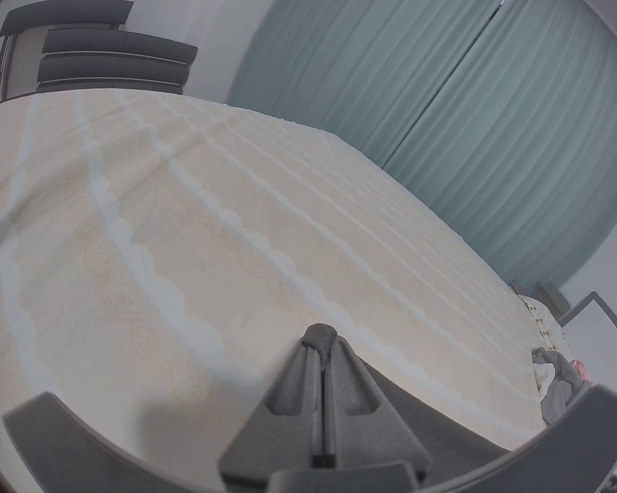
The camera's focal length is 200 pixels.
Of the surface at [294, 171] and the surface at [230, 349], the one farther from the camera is the surface at [294, 171].
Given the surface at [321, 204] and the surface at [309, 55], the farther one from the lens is the surface at [309, 55].
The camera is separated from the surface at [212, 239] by 5.4 inches.
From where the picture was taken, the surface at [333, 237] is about 8.5 inches away.
